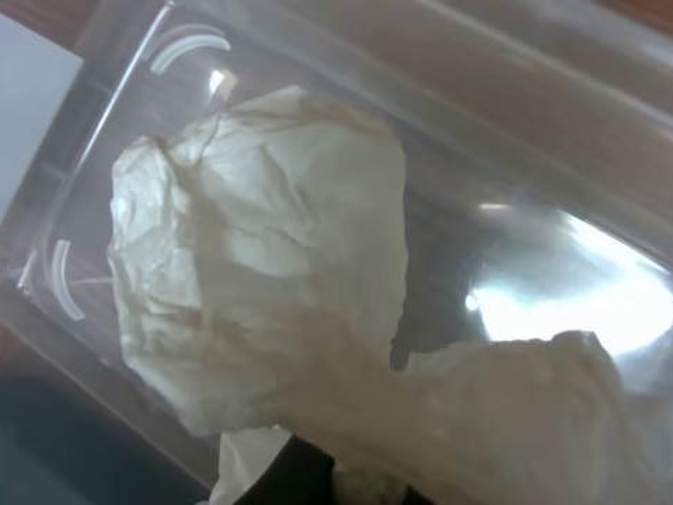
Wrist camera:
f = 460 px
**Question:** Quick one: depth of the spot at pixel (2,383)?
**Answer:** 239 mm

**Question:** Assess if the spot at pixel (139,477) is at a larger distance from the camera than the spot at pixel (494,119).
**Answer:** yes

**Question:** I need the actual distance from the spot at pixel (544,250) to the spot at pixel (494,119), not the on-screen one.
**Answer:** 57 mm

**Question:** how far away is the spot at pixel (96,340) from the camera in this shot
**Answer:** 228 mm

